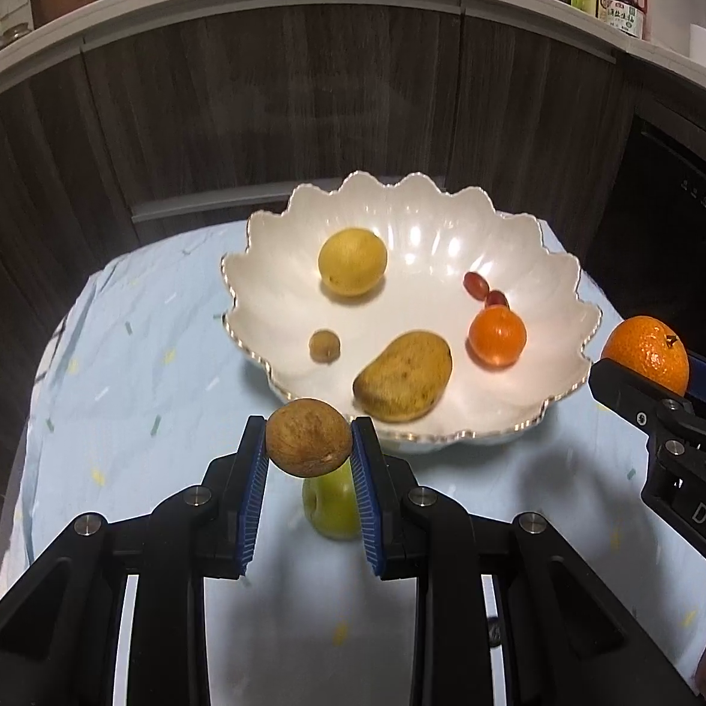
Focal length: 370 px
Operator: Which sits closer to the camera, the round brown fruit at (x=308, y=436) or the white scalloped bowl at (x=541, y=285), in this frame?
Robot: The round brown fruit
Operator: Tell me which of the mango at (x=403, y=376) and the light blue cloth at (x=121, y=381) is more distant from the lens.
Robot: The light blue cloth
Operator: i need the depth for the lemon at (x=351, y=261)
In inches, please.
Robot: 11 inches
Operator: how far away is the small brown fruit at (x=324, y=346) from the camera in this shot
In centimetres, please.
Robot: 26 centimetres
